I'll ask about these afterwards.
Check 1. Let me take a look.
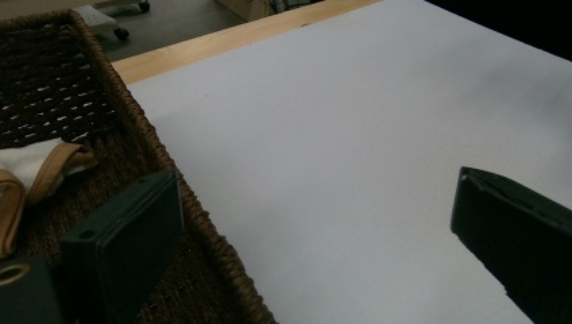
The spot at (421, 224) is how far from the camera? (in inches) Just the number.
9.8
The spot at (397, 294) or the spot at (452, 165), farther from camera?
spot at (452, 165)
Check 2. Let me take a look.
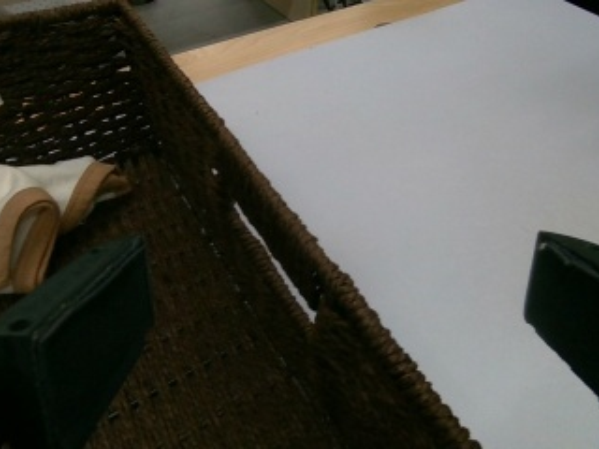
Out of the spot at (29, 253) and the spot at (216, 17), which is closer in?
spot at (29, 253)
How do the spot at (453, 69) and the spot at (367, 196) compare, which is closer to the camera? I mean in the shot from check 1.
spot at (367, 196)
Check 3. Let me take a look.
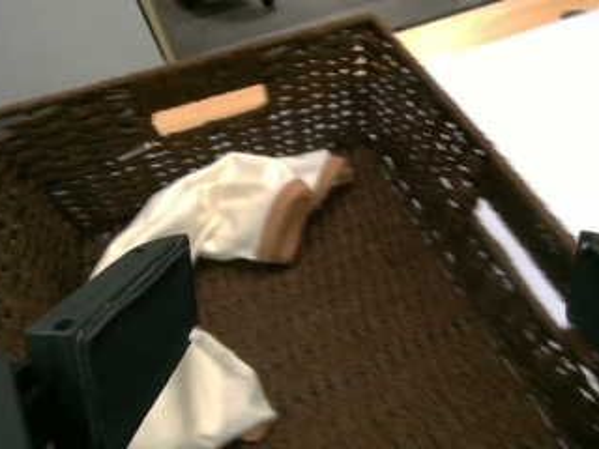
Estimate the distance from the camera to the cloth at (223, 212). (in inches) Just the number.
11.5
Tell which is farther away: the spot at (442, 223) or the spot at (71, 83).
spot at (71, 83)
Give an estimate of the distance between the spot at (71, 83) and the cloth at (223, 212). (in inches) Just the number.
50.1
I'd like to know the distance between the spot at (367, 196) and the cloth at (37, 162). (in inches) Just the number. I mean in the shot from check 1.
10.6
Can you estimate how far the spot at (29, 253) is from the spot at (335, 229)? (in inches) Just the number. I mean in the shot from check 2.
7.5
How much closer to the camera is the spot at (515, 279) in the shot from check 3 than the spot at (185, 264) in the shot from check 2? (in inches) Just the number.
2.0
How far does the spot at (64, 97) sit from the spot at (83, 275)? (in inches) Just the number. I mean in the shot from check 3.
5.0
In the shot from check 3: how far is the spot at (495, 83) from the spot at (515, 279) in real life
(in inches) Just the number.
10.6
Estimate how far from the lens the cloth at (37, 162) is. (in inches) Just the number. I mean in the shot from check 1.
8.6
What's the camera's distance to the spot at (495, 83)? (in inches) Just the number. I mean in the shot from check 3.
15.6
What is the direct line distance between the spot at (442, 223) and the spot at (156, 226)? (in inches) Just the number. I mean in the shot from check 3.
7.8
